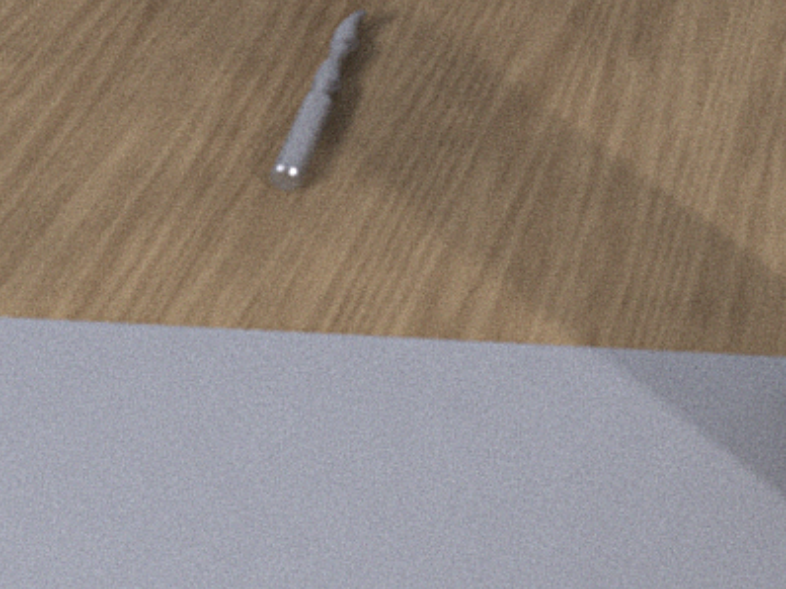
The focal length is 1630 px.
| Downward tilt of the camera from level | 41° |
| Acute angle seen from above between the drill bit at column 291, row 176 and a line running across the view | 77° |
